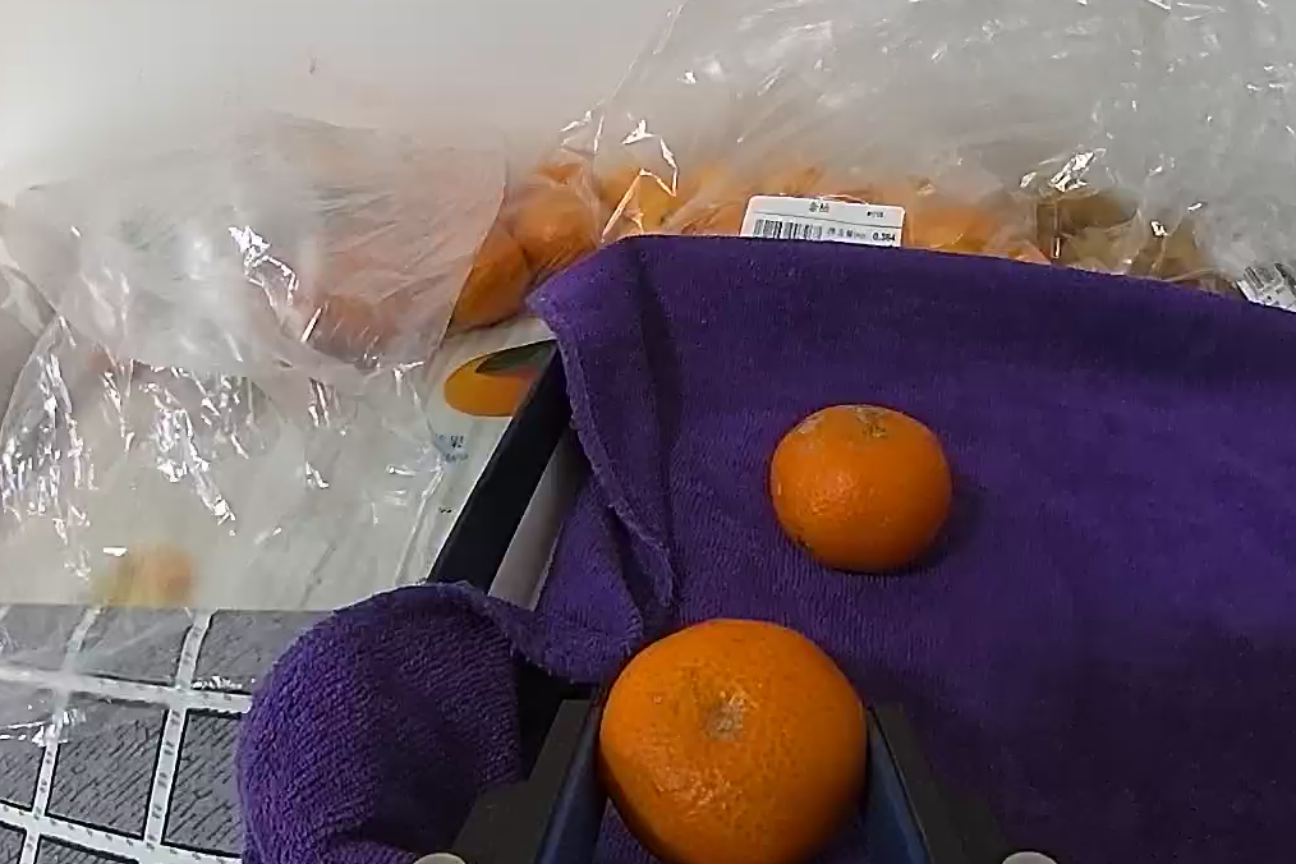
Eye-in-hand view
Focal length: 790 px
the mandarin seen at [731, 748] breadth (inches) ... 1.5
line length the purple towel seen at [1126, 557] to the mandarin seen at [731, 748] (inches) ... 5.0
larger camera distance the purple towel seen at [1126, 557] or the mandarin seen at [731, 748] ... purple towel
